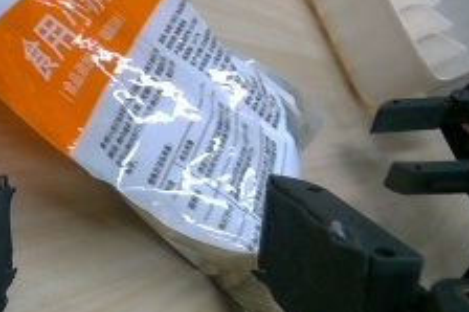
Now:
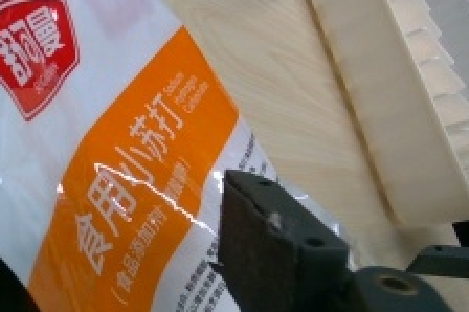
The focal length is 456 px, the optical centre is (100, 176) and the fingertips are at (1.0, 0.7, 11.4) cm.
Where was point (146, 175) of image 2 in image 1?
[85, 20]
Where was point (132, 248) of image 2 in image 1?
[77, 68]
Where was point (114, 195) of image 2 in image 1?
[58, 33]
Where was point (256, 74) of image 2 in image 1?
out of view
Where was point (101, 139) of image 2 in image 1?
out of view
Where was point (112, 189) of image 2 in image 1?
[56, 29]
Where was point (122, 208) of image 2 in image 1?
[66, 41]
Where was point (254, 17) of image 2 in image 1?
out of view
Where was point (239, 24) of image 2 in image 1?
out of view
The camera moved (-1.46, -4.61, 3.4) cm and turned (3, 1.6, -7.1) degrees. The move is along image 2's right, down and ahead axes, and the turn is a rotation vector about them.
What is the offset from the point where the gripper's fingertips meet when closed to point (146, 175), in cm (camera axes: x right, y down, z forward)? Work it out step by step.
Match in image 1: (85, 20)
Lens distortion: small
Without the rotation = (85, 20) rotated by (-3, -1.6, 7.1) degrees = (90, 45)
Disparity in y = 45 - 175 = -130 px
Pixels from centre = 45 - 176 = -131 px
Depth = (focal length * move down - pixels from centre * move ahead) / disparity = (456 * (-4.61) - (-131) * 3.4) / (-130) = (-2102.16 - (-445.4)) / (-130) = -1656.76 / (-130) = 12.7 cm
Right of the camera = (x - centre x) * depth / focal length = (146 - 100) * 12.7 / 456 = 1.3 cm
Down from the camera = (y - centre y) * depth / focal length = (175 - 176) * 12.7 / 456 = 0.0 cm
From the fingertips = (right, down, depth) - fingertips = (1.3, 0.0, 12.7) - (1.0, 0.7, 11.4) = (0.3, -0.7, 1.3) cm
Would closing now pinch that exact spot? no
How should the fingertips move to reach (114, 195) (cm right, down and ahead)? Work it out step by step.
Match in image 1: (58, 33)
Lens distortion: small
Without the rotation = (58, 33) rotated by (-3, -1.6, 7.1) degrees = (62, 54)
Disparity in y = 54 - 195 = -141 px
Pixels from centre = 54 - 176 = -122 px
Depth = (focal length * move down - pixels from centre * move ahead) / disparity = (456 * (-4.61) - (-122) * 3.4) / (-141) = (-2102.16 - (-414.8)) / (-141) = -1687.36 / (-141) = 12.0 cm
Right of the camera = (x - centre x) * depth / focal length = (114 - 100) * 12.0 / 456 = 0.4 cm
Down from the camera = (y - centre y) * depth / focal length = (195 - 176) * 12.0 / 456 = 0.5 cm
From the fingertips = (right, down, depth) - fingertips = (0.4, 0.5, 12.0) - (1.0, 0.7, 11.4) = (-0.6, -0.2, 0.6) cm
Would closing now pinch that exact spot? maybe
